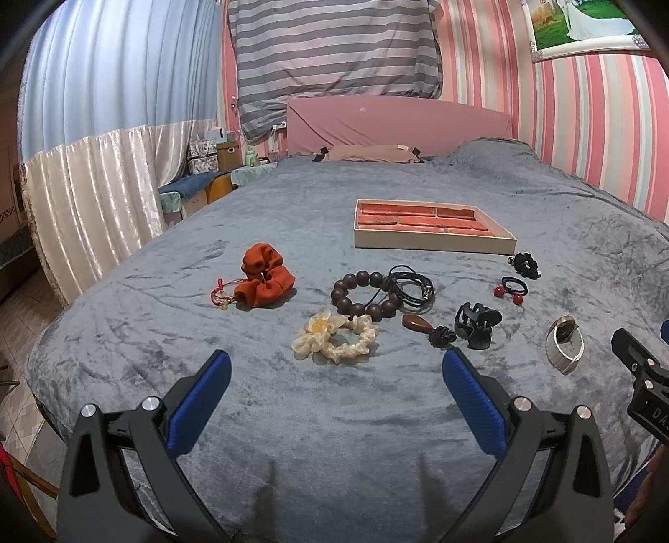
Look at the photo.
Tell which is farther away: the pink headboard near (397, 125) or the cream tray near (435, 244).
I think the pink headboard.
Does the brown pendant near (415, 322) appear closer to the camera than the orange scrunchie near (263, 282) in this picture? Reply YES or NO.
YES.
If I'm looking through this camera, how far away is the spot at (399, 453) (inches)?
Its depth is about 6.2 in.
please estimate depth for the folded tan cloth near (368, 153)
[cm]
Its depth is about 176.7 cm.
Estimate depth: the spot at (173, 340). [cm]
Roughly 26.4 cm from the viewpoint.
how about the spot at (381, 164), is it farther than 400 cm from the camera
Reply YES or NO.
NO.
